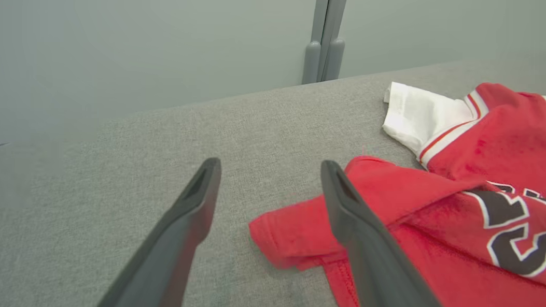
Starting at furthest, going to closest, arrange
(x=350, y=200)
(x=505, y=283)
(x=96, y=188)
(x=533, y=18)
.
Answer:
(x=533, y=18), (x=96, y=188), (x=505, y=283), (x=350, y=200)

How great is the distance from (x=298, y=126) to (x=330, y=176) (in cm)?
20.0

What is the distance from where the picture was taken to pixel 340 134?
282mm

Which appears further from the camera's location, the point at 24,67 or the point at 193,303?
the point at 24,67

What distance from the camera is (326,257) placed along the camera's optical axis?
18.9cm

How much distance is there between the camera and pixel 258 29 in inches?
22.92

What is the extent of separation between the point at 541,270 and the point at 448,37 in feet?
2.512

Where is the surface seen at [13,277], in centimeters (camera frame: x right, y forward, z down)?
(-20.5, 18.1, 9.9)

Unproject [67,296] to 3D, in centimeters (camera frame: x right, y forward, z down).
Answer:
(-15.2, 17.4, 10.7)

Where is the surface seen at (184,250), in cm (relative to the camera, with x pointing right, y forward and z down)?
(-2.5, 7.0, 2.8)

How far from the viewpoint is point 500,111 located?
0.242m

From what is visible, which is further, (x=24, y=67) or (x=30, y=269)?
(x=24, y=67)

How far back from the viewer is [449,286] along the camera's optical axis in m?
0.169

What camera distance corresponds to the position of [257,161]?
25.4 cm

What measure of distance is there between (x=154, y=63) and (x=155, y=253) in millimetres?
617

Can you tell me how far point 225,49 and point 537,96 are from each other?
549mm

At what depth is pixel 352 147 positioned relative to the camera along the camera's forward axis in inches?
10.57

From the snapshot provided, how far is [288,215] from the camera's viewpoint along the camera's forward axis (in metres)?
0.167

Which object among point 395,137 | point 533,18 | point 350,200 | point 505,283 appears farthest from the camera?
point 533,18

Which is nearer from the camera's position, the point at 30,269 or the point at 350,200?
the point at 350,200

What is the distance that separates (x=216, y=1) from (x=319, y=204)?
20.09 inches

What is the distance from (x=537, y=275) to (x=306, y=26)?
595 millimetres

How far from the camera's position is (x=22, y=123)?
0.594m
